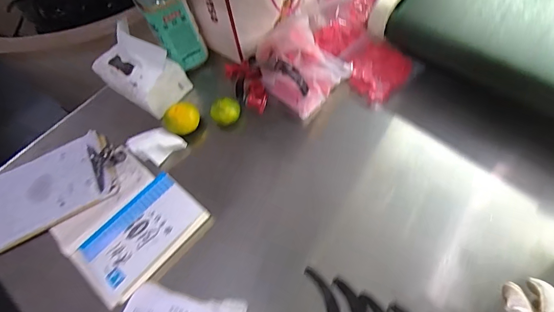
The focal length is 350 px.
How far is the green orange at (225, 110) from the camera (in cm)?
66.2
